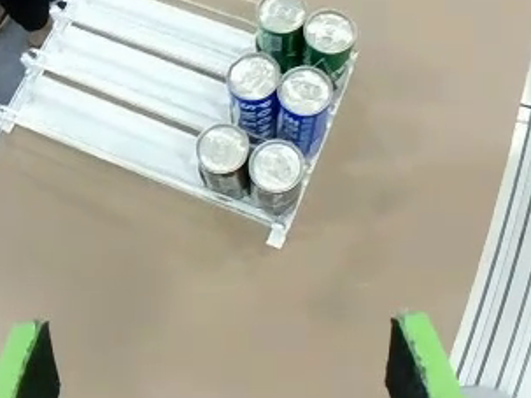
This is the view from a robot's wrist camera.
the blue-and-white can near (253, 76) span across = 4.6cm.
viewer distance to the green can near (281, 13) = 63.0cm.
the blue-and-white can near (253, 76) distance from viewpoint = 60.7cm.
